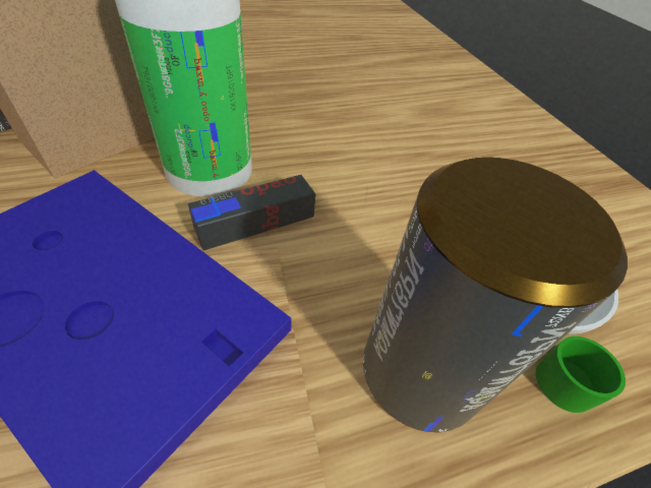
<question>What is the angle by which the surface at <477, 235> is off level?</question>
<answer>0 degrees</answer>
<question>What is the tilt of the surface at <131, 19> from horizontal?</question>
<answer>89 degrees</answer>
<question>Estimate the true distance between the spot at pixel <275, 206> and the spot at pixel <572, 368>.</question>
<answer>0.204 m</answer>
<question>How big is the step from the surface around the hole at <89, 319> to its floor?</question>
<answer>0.004 m</answer>
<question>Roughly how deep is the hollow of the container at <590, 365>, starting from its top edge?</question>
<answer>0.021 m</answer>
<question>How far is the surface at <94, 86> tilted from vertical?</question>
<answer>0 degrees</answer>
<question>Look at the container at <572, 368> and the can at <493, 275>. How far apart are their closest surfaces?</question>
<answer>0.032 m</answer>
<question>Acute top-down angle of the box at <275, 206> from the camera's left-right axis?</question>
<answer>28 degrees</answer>
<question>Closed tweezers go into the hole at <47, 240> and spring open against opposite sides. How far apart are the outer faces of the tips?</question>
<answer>0.016 m</answer>
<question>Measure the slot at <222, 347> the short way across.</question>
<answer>0.010 m</answer>
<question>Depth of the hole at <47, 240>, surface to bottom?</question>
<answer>0.004 m</answer>
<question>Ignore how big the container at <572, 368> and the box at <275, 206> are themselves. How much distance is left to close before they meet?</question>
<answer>0.172 m</answer>
